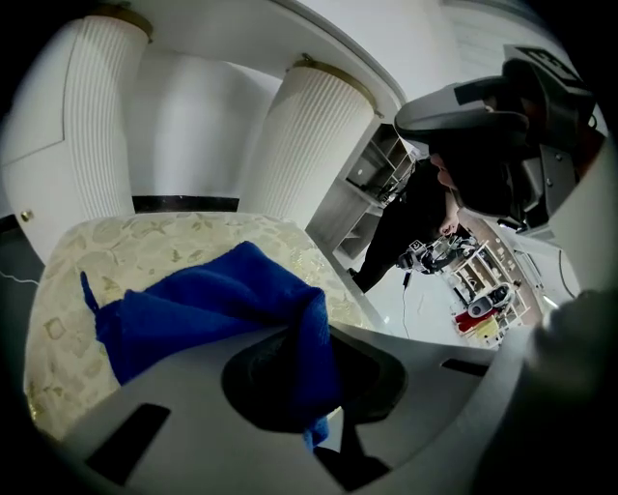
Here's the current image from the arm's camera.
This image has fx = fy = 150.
(1) Compute the depth of the spot at (357, 289) in camera coordinates. I need it in centimetres.
Solution: Roughly 90.9 cm.
(2) Tell me if the spot at (356, 229) is beyond 90 cm from the camera. Yes or no?
Solution: Yes.
(3) Depth of the spot at (269, 282) from the viewer in centimetres?
Solution: Roughly 11.8 cm.
(4) How far does the camera sit from the spot at (287, 131) in centimetres?
Solution: Roughly 30.9 cm.
(5) Work out which of the spot at (247, 196) and the spot at (259, 261) is closer to the camera.
Solution: The spot at (259, 261).
(6) Tell me how far into the scene the spot at (223, 260) sits, measured from the camera. I need it in centimetres.
Solution: Roughly 12.7 cm.
